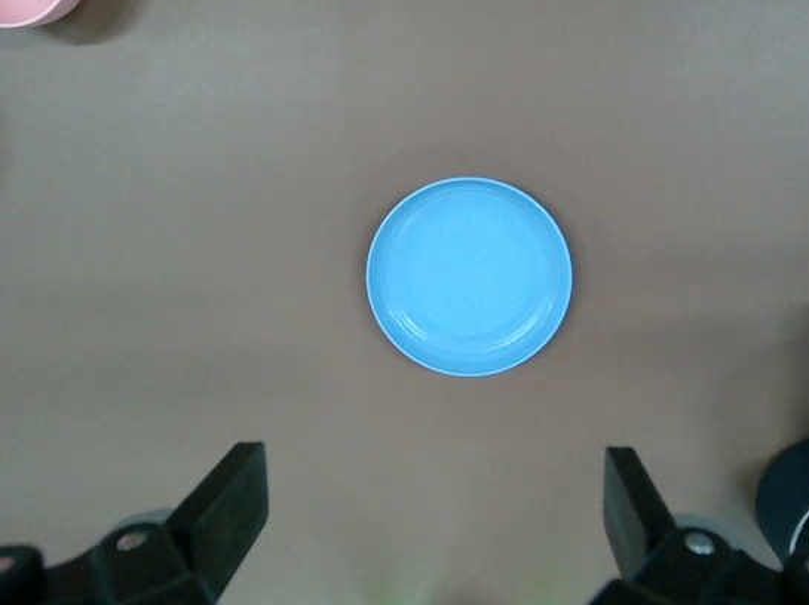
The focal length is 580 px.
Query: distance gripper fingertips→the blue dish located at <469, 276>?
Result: 41.1 cm
